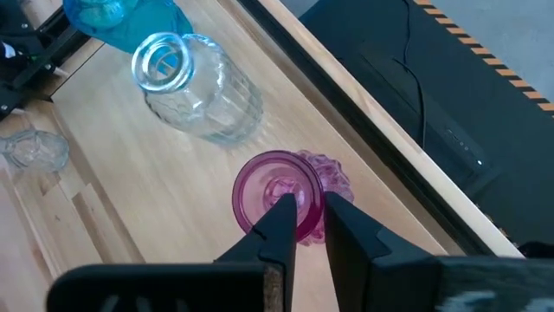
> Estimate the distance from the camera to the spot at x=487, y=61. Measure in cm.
108.7
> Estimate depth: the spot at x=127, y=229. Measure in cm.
25.2
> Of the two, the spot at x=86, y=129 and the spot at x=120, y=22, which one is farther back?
spot at x=86, y=129
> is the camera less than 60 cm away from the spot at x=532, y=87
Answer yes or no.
No.
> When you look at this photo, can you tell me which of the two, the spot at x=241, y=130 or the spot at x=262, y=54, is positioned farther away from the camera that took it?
spot at x=262, y=54
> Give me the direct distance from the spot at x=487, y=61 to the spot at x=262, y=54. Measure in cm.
121.1
